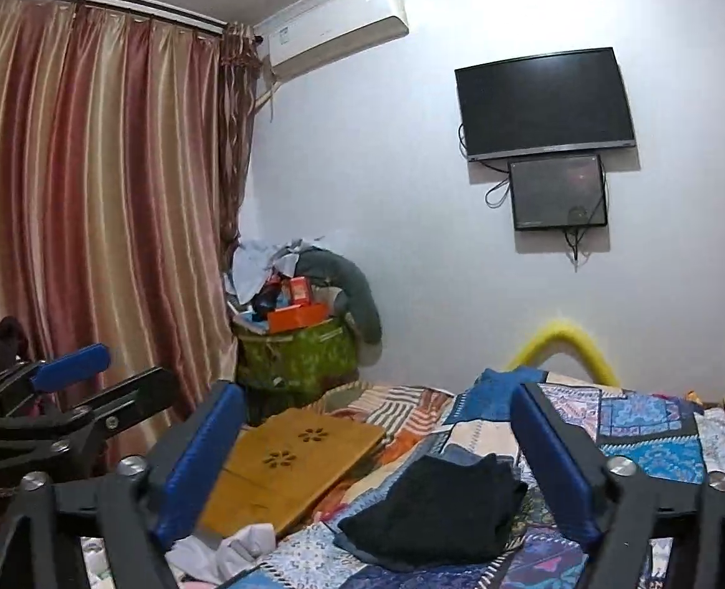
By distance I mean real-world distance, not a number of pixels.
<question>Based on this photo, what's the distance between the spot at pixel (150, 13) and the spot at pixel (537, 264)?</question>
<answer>Roughly 7.9 ft</answer>
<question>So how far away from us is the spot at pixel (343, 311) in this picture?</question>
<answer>Roughly 6.1 ft</answer>
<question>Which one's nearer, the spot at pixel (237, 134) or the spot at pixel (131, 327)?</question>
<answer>The spot at pixel (131, 327)</answer>
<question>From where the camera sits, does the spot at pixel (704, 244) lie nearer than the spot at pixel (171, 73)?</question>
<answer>Yes</answer>
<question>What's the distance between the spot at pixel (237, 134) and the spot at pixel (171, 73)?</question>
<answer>Roughly 1.8 ft</answer>
